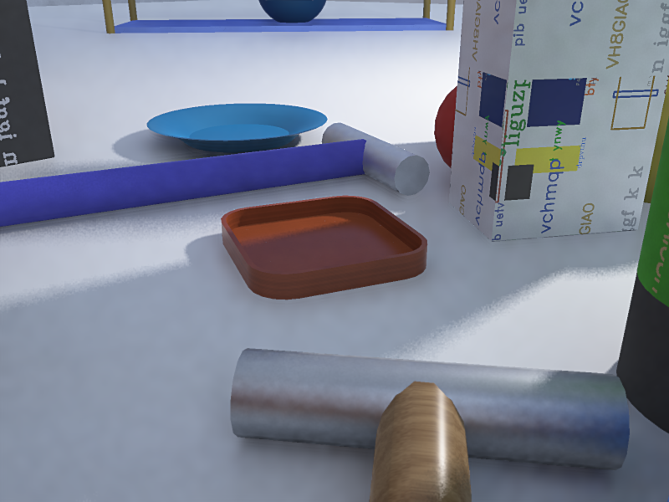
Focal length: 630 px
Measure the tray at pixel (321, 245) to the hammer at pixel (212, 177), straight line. roughly 0.105 metres
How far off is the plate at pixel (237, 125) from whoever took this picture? roughly 0.587 metres
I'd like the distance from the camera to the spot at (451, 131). roughly 0.412 metres
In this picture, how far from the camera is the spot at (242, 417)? roughly 0.183 metres
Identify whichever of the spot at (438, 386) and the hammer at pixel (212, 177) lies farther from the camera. the hammer at pixel (212, 177)
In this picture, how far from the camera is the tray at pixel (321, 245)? roughly 0.329 metres
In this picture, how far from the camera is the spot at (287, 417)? roughly 0.181 metres
